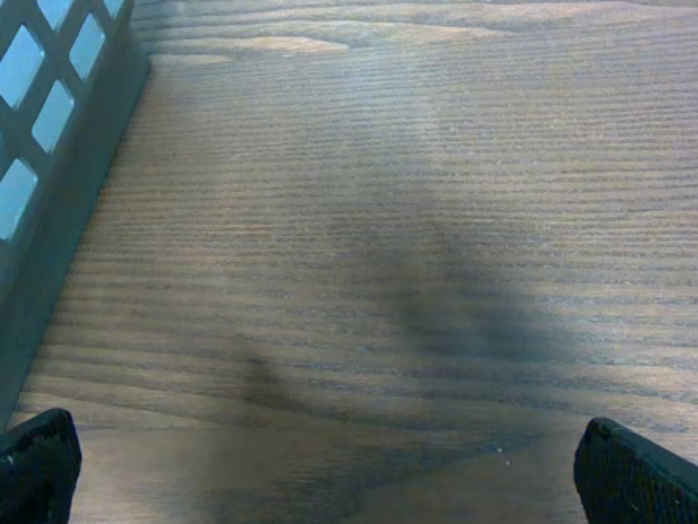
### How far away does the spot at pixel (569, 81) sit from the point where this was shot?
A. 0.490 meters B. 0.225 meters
B.

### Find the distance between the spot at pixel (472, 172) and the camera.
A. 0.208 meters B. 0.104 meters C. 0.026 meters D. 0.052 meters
A.

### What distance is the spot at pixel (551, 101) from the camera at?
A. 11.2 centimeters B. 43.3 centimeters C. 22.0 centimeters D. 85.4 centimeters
C.

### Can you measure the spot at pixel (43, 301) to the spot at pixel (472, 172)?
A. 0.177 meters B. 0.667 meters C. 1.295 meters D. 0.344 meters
A.

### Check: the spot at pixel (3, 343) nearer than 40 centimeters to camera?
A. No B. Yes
B.

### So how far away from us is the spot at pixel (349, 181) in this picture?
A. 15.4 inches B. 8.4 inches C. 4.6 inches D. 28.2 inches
B.

